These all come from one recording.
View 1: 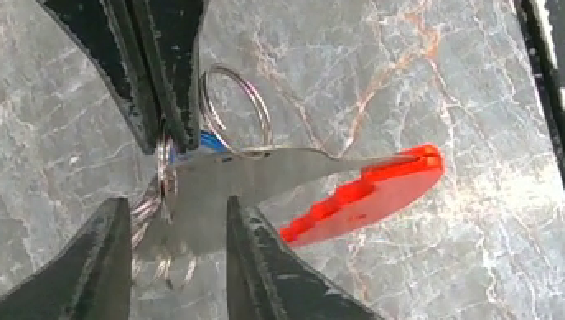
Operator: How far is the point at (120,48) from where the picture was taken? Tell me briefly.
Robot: 121mm, roughly.
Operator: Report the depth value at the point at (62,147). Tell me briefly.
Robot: Maybe 359mm.
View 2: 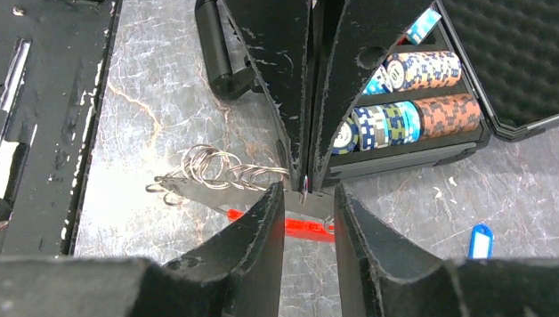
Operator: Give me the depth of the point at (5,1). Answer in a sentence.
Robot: It's roughly 373mm from the lens.
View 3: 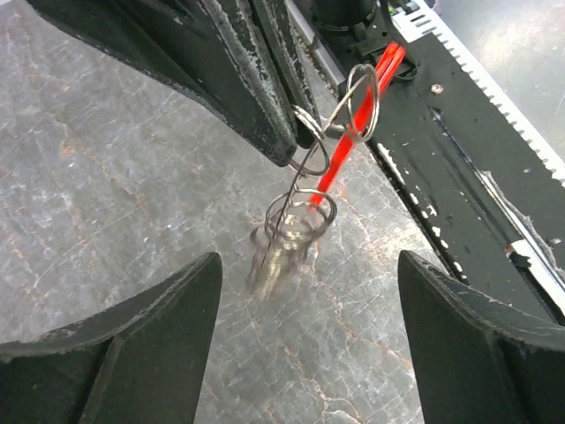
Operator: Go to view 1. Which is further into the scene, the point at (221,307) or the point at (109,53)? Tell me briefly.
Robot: Looks like the point at (221,307).
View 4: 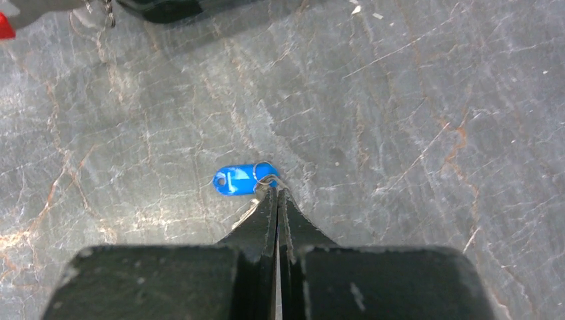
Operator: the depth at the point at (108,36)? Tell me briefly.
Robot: Roughly 213mm.
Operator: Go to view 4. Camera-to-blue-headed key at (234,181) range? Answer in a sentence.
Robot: The depth is 214mm.
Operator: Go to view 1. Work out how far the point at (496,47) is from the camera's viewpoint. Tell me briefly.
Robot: Looks like 347mm.
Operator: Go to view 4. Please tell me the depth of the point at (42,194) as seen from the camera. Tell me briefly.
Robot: Maybe 212mm.
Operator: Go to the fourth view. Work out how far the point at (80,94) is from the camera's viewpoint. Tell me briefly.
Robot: Roughly 213mm.
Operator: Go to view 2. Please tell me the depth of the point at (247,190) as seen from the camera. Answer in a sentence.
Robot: The camera is 348mm from the point at (247,190).
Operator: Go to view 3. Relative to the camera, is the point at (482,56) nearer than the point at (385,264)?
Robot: nope
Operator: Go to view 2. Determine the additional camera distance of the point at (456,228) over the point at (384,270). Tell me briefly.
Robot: Looks like 309mm.
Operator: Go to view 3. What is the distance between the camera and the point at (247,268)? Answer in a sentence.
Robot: The depth is 327mm.
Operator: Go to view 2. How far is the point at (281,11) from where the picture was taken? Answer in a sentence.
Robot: The camera is 84mm from the point at (281,11).
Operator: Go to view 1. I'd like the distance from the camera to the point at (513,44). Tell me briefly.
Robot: Maybe 345mm.
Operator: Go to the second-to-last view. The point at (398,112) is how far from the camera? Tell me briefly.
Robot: Roughly 350mm from the viewpoint.
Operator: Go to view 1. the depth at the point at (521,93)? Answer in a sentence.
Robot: I'd estimate 339mm.
